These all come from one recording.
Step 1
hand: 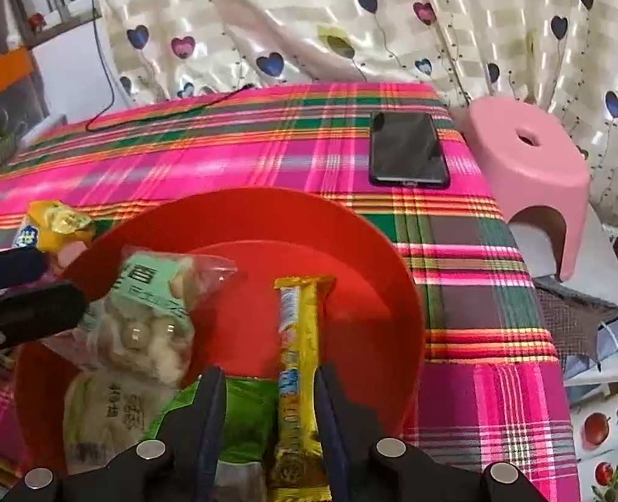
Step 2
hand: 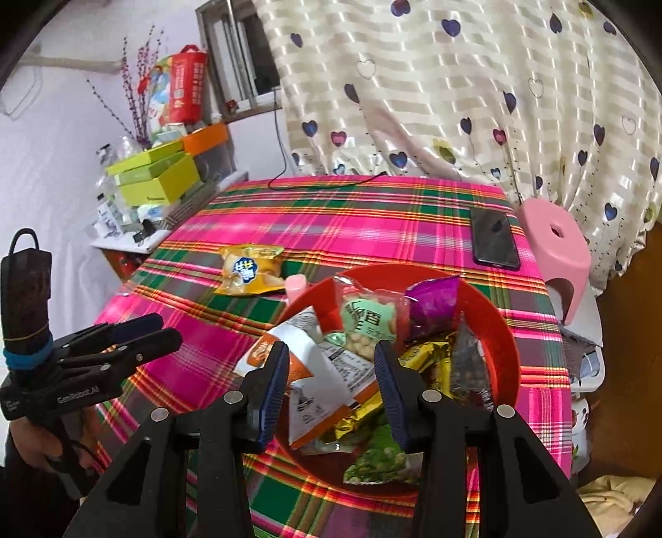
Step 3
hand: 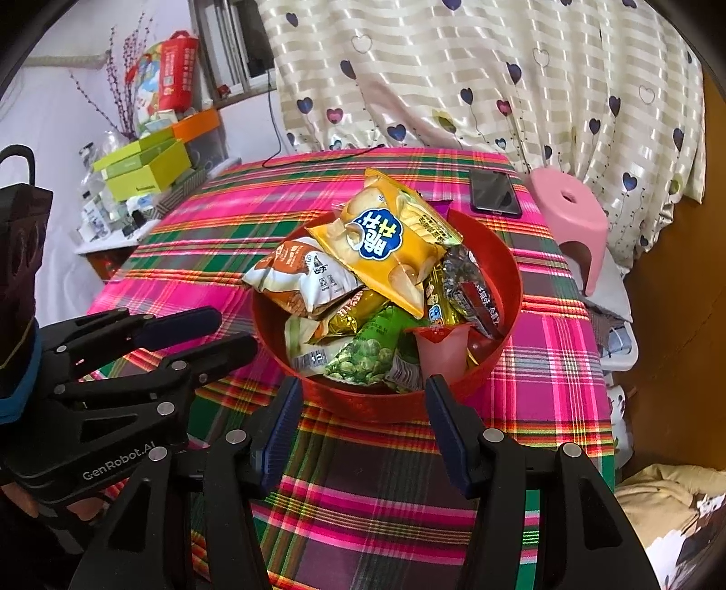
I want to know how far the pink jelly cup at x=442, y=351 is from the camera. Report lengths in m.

0.157 m

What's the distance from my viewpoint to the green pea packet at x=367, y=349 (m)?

0.171 m

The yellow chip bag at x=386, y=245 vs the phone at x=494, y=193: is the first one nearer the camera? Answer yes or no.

yes

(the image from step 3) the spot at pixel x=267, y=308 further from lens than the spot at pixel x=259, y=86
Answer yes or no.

no

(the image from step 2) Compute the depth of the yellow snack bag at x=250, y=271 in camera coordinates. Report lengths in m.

0.308 m

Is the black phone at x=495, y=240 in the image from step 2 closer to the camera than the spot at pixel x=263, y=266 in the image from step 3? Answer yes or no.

no

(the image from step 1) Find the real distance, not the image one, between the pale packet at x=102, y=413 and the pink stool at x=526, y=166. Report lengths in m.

0.531 m

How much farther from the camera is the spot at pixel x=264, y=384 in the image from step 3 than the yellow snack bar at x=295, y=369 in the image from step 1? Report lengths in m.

0.046 m

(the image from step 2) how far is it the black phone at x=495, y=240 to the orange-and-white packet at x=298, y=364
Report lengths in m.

0.345 m

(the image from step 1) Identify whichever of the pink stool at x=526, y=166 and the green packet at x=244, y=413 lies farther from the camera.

the pink stool

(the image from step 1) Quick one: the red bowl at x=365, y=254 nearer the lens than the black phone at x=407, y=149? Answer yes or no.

yes

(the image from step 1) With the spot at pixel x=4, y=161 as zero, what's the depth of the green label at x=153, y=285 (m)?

-0.413 m

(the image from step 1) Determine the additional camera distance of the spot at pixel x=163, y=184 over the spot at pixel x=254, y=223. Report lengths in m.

0.112 m

